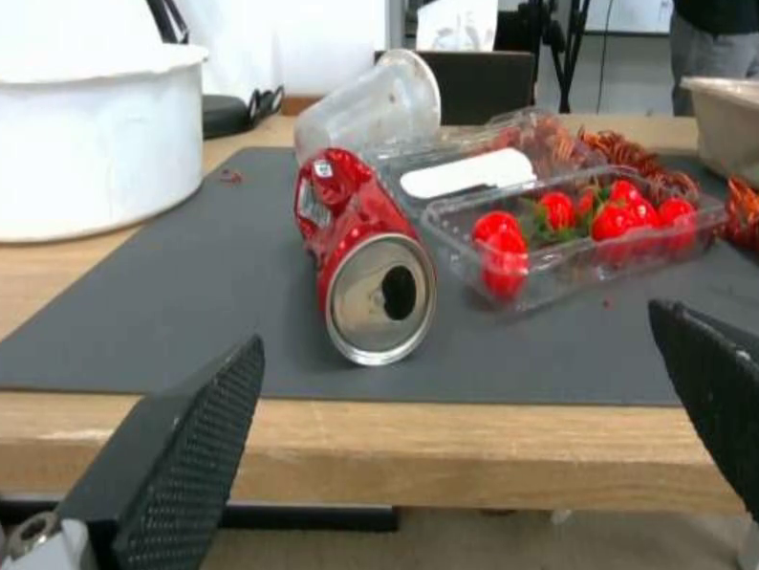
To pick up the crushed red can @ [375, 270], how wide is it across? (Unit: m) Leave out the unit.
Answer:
0.048
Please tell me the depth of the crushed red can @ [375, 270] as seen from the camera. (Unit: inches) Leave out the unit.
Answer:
8.4
